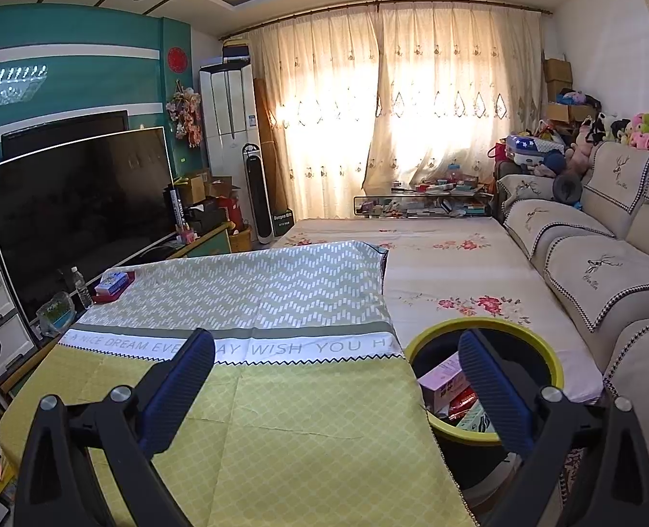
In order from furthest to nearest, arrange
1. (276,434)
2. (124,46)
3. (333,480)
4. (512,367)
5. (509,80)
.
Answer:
(509,80) → (124,46) → (276,434) → (333,480) → (512,367)

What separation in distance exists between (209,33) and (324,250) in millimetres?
3363

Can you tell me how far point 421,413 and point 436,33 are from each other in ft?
10.215

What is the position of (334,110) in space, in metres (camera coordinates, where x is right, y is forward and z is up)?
(0.092, 2.715, 1.540)

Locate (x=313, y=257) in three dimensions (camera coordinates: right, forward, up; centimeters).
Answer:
(-2.1, 59.7, 1.3)

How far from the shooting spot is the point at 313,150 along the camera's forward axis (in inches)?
116.14

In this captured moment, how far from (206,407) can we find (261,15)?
337.9cm

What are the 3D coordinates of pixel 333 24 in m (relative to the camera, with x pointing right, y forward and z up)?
(0.066, 2.276, 2.391)

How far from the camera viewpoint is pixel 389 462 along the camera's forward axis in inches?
8.50

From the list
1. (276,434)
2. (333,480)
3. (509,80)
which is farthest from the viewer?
(509,80)

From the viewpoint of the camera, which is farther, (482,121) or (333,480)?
(482,121)

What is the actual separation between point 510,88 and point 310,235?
2.450 m

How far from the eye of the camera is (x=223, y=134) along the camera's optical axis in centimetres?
253.2

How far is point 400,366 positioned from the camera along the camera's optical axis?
328 millimetres

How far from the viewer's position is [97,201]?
4.807 feet

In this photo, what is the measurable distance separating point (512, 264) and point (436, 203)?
1.184 metres

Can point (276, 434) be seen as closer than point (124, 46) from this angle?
Yes

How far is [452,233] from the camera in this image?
209.9cm

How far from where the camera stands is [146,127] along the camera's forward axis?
6.530ft

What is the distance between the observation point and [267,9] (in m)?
2.115

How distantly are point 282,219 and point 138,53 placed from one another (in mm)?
2204

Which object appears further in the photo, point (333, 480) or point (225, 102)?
point (225, 102)

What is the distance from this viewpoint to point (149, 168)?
1.859 m
